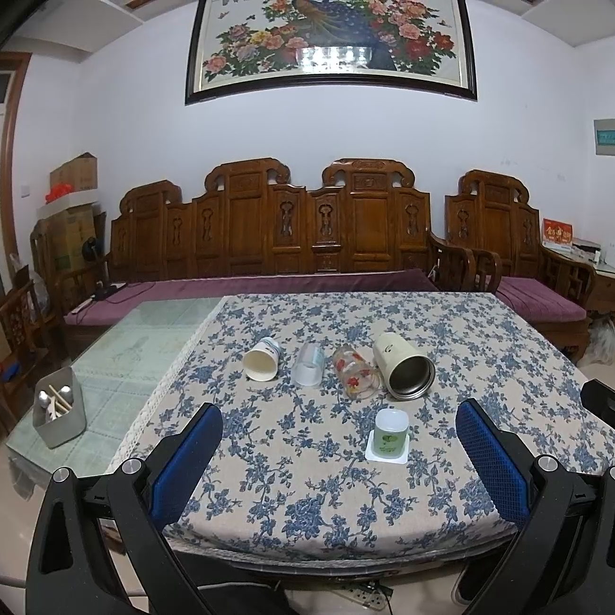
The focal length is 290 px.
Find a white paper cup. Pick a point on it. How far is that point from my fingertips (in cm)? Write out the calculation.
Where the fingertips would meet: pixel (339, 397), depth ≈ 13.1 cm
White paper cup: pixel (260, 362), depth ≈ 54.3 cm
Ahead = object depth - fingertip depth = 54.3 - 13.1 = 41.2 cm
Right of the fingertips ≈ -15.4 cm
Down from the fingertips ≈ 4.3 cm
Distance = sqrt(ahead^2 + right^2 + down^2) = sqrt(41.2^2 + (-15.4)^2 + 4.3^2) = 44.2 cm
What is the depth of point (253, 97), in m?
1.290
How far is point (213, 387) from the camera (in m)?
0.525
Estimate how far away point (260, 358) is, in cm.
54.1
